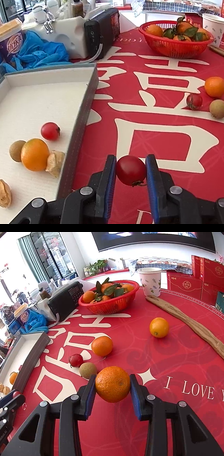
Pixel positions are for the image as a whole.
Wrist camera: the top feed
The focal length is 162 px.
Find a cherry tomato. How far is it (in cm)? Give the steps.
Position in the image: (130, 170)
Endpoints: (131, 155), (131, 186)
Size in the image = 186 − 155 = 31 px
True size ≈ 2.2 cm
Distance = focal length × true size ÷ size in the image = 162 × 2.2 ÷ 31 = 11.5 cm
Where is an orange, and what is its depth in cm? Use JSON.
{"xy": [35, 154], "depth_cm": 14.3}
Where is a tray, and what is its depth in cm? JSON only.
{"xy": [78, 124], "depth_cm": 17.2}
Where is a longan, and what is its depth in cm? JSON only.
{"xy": [17, 150], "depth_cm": 15.0}
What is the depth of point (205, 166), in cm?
15.9
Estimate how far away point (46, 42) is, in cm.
29.4
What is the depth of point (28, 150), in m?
0.14
